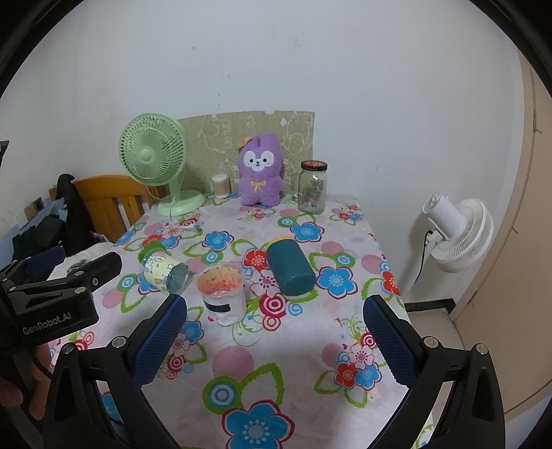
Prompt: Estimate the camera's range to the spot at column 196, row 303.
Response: 34.0 centimetres.

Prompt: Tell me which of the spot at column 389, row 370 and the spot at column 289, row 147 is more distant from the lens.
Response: The spot at column 289, row 147.

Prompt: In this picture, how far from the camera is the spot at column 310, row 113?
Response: 57.2 centimetres.

